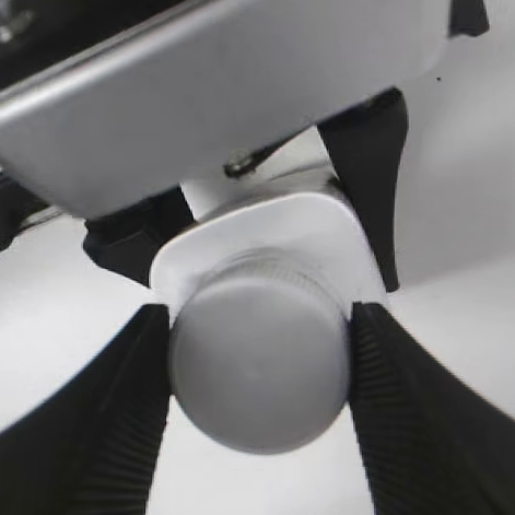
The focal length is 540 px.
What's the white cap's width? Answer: The white cap has a width of 1.3 in.
